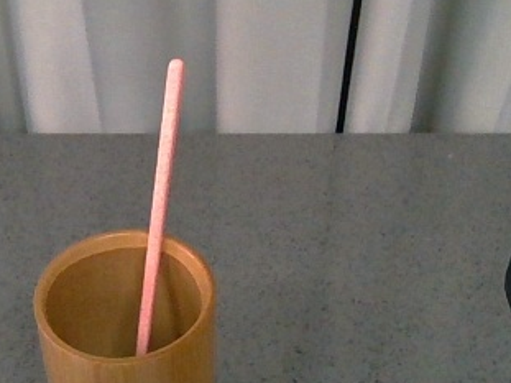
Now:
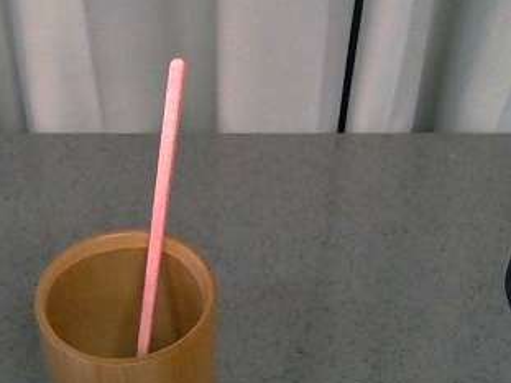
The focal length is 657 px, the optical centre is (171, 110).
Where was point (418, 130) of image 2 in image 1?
[416, 130]
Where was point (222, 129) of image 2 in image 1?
[221, 129]
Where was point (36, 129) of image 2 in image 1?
[35, 129]
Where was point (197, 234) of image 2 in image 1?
[196, 234]
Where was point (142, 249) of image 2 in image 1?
[140, 248]
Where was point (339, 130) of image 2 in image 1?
[337, 130]
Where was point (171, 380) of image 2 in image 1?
[170, 379]
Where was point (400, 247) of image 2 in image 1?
[398, 247]
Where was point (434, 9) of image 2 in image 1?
[432, 9]
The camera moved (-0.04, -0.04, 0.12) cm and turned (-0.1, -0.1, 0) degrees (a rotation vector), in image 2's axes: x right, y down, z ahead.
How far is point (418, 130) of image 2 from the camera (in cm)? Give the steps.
Match in image 1: (416, 130)
Lens distortion: small
Corrected for the turn = (416, 130) rotated by (0.1, 0.1, 0) degrees = (417, 129)
Parallax in x = 417 - 418 = -1 px, too small to triangulate
Depth by eye ~ 70.4 cm
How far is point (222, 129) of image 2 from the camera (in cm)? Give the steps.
Match in image 1: (221, 129)
Lens distortion: small
Corrected for the turn = (221, 129) rotated by (0.1, 0.1, 0) degrees = (222, 128)
Parallax in y = 128 - 129 = -1 px, too small to triangulate
Depth by eye ~ 68.0 cm
